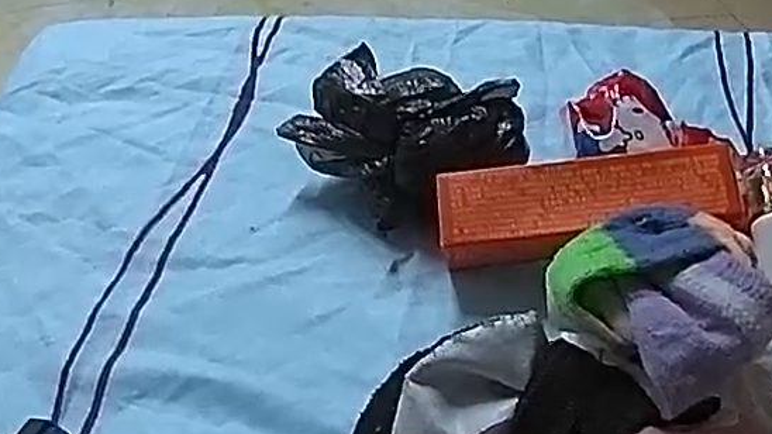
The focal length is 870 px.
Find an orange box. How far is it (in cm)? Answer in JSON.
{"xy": [512, 212], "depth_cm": 25.4}
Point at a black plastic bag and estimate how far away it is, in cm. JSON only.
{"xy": [378, 130], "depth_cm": 27.7}
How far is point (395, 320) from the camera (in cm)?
25.3
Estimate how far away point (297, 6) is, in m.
1.935
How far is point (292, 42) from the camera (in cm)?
36.8
